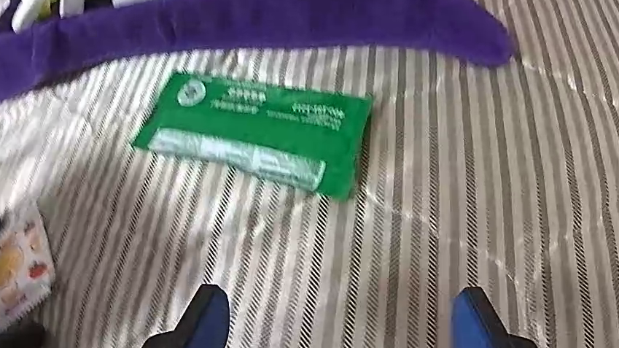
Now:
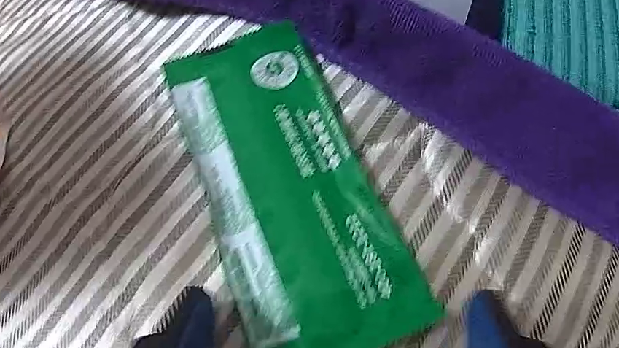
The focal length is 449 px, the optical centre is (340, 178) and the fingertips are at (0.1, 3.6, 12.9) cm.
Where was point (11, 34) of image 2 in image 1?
out of view
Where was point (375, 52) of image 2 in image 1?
[192, 30]
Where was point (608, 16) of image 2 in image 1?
out of view
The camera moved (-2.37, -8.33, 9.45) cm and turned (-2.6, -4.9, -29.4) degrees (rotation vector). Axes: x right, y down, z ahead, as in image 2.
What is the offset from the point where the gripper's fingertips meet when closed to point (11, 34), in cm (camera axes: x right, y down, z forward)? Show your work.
In image 1: out of view, so can't triangulate
Estimated depth ≈ 18.0 cm
Right of the camera ≈ -17.3 cm
Down from the camera ≈ -7.5 cm
Offset = (right, down, depth) − fingertips = (-17.3, -7.5, 18.0) − (0.1, 3.6, 12.9) = (-17.4, -11.1, 5.1) cm
Would closing now pinch that exact spot? no
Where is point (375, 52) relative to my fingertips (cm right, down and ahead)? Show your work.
In image 1: (192, 30)
Lens distortion: too large to triangulate
Estimated depth ≈ 14.9 cm
Right of the camera = (x − centre x) × depth / focal length = (375 − 340) × 14.9 / 449 = 1.2 cm
Down from the camera = (y − centre y) × depth / focal length = (52 − 178) × 14.9 / 449 = -4.2 cm
Offset = (right, down, depth) − fingertips = (1.2, -4.2, 14.9) − (0.1, 3.6, 12.9) = (1.1, -7.8, 2.0) cm
Would closing now pinch that exact spot? no
